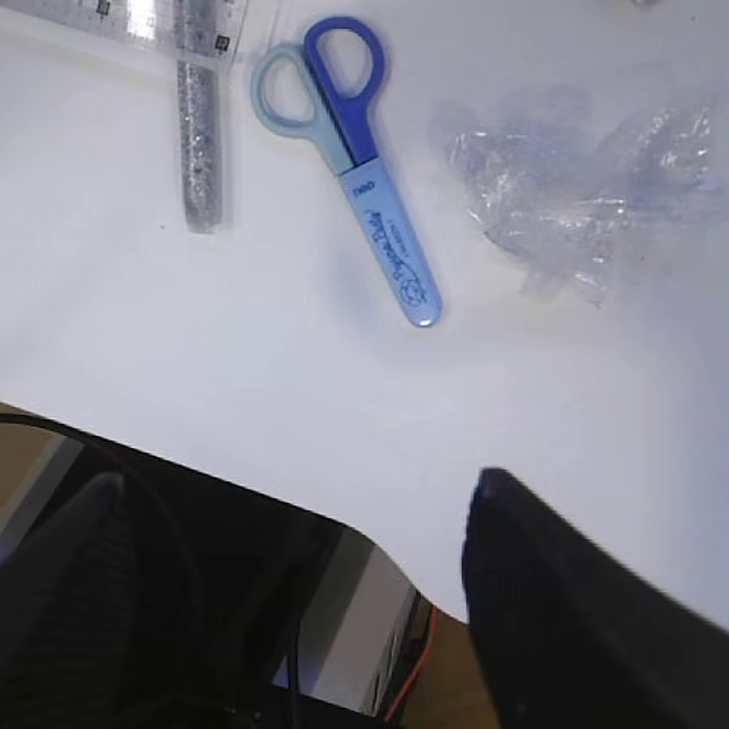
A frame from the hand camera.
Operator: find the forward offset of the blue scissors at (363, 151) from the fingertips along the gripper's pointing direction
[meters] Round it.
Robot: 0.19
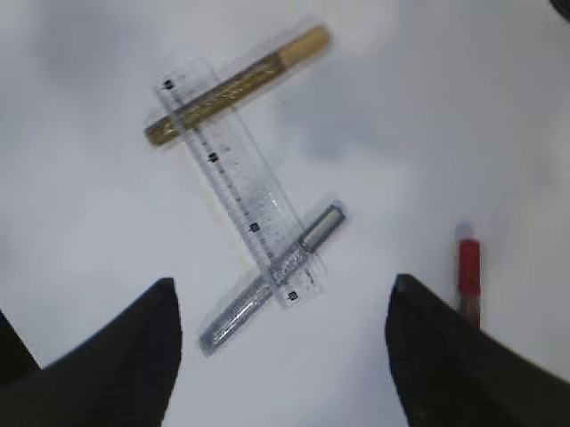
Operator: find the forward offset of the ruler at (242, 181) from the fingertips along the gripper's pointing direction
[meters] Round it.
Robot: 0.17
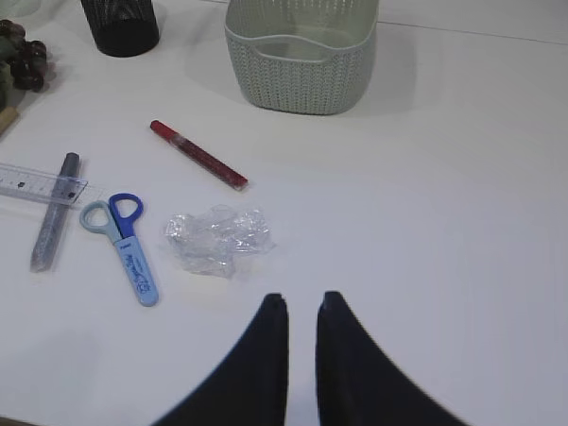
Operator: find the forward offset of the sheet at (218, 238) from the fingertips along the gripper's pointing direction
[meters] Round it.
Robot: 0.27
